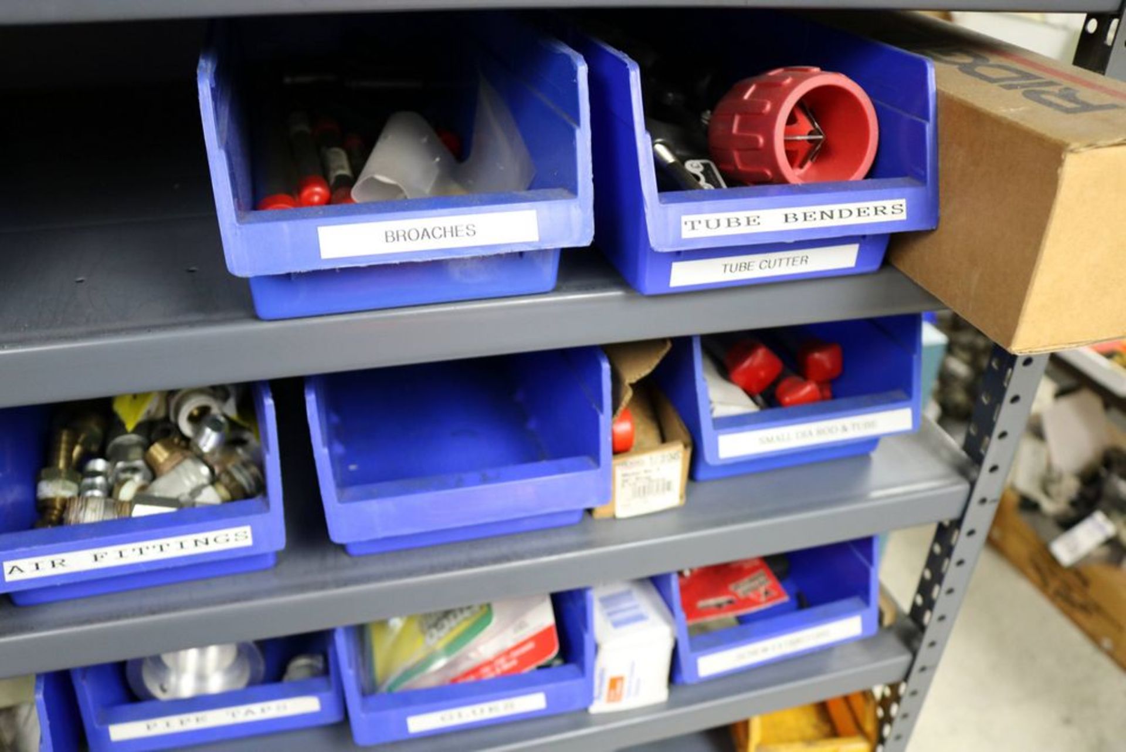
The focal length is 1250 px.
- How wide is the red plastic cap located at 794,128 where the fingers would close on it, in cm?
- approximately 6.6 cm
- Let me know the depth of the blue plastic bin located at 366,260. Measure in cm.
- approximately 64.3 cm
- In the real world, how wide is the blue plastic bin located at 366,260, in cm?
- approximately 20.5 cm
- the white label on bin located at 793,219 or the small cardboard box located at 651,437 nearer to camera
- the white label on bin
